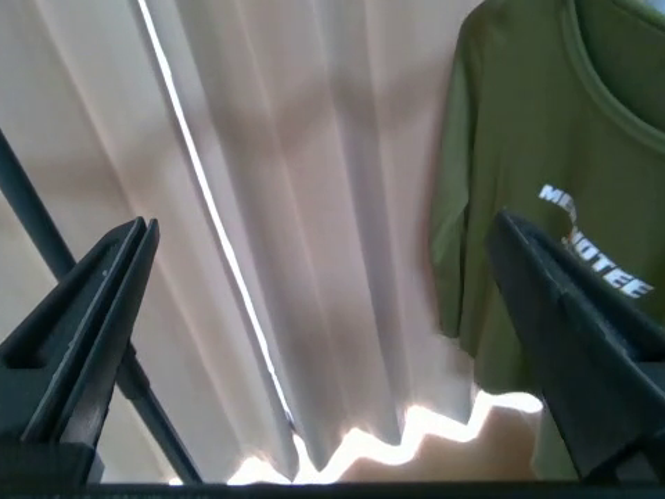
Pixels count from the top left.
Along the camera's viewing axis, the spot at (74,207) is 509 mm out.
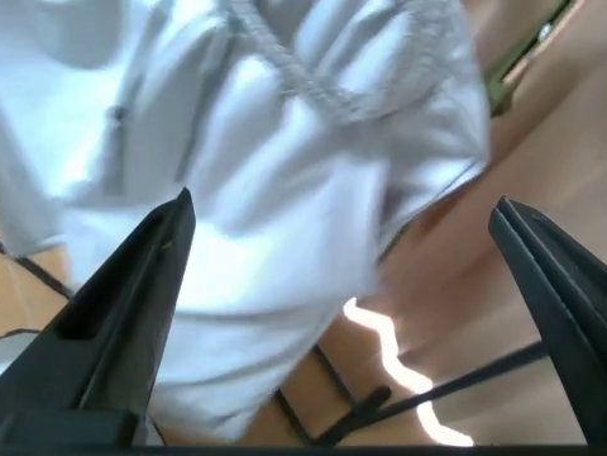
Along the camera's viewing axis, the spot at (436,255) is 825 mm out.
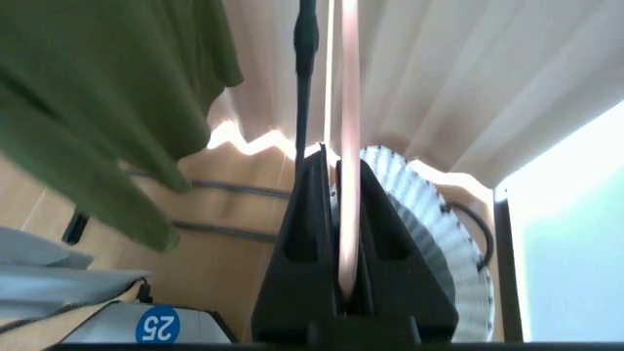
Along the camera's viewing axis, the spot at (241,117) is 1025 mm out.
